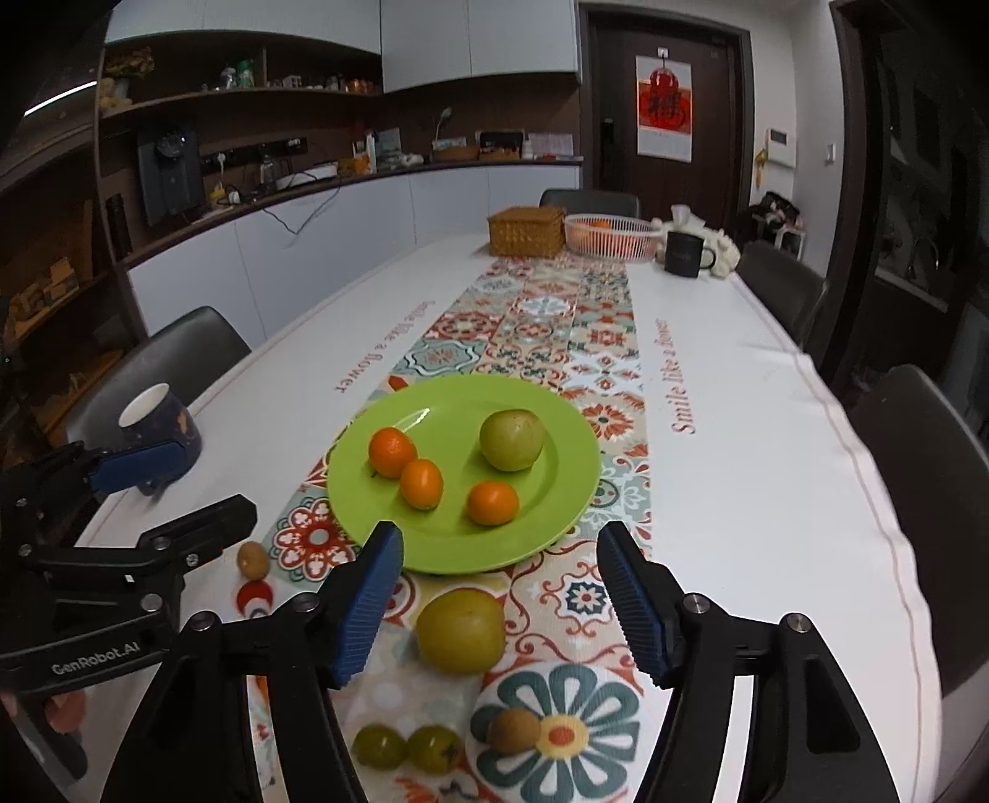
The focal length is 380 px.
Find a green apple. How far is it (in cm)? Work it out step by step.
Location: (512, 438)
Edges: (479, 441), (545, 441)
Apparent span = 545 − 479 = 66 px
True span ≈ 5.0 cm
Depth = focal length × true span ÷ apparent span = 380 × 5.0 ÷ 66 = 28.8 cm
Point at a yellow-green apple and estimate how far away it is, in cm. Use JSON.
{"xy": [462, 630], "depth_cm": 16.7}
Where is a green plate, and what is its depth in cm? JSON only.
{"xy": [557, 512], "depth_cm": 25.5}
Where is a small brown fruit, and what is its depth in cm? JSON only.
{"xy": [253, 558], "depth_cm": 21.9}
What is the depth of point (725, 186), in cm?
165.9
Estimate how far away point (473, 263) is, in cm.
80.5
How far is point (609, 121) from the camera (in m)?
1.63
